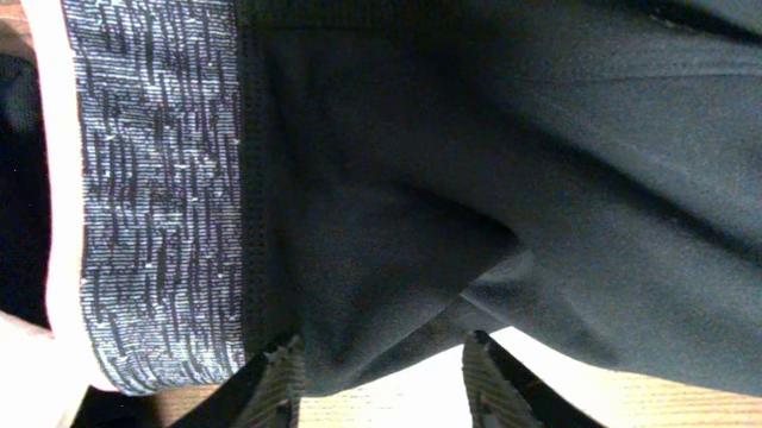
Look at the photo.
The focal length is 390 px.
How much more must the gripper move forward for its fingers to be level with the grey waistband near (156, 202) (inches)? 0.6 inches
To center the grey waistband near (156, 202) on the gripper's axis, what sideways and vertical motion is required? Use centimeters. Left 5.6 centimeters / up 3.3 centimeters
